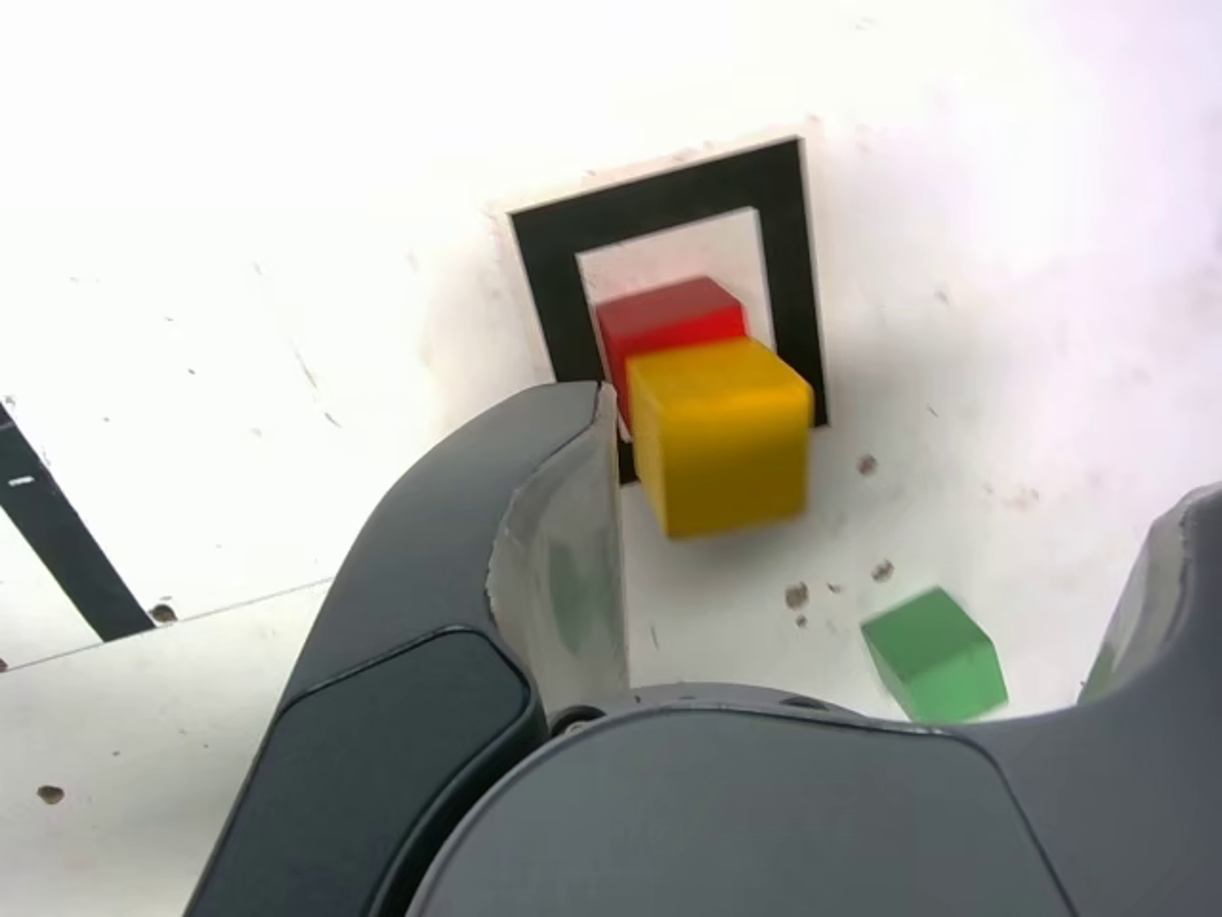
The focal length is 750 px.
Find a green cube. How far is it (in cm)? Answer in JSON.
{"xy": [936, 658], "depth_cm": 30.6}
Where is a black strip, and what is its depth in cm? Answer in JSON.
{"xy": [35, 505], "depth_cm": 24.9}
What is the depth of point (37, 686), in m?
0.279
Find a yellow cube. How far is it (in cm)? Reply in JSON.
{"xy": [722, 411], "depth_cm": 18.7}
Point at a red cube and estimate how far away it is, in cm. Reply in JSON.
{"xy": [684, 314], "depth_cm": 22.4}
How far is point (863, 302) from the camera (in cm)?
26.9
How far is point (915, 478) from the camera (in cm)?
30.7
